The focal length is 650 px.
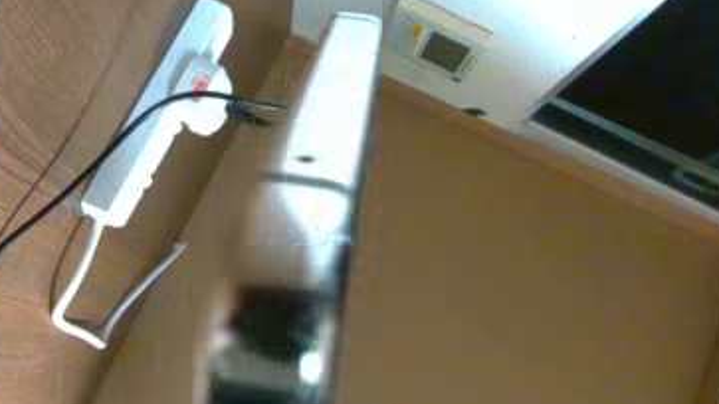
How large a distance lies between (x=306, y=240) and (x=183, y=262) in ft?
2.836

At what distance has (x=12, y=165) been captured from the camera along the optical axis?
1.194ft

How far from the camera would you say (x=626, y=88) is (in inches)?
32.10

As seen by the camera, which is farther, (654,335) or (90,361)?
(654,335)

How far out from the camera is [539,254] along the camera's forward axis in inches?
37.80

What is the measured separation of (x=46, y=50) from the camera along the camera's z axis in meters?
0.346

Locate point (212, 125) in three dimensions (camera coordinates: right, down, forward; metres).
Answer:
(-0.125, -0.064, 0.541)

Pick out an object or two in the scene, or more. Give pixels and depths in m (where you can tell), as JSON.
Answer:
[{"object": "socket", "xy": [163, 133], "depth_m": 0.517}, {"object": "blurred phone", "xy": [309, 163]}]

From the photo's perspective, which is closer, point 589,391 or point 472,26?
point 472,26

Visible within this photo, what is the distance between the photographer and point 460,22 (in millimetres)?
810

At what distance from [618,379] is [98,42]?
2.728ft

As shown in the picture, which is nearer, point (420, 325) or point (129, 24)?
point (129, 24)

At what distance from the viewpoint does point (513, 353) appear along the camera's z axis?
90.9 cm

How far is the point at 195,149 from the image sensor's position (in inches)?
30.06

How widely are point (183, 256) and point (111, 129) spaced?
1.407 ft

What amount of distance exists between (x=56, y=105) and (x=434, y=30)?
556 mm

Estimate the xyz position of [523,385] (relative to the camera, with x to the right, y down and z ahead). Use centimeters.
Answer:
(22.6, 25.5, 89.8)

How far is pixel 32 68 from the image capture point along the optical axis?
0.341 metres
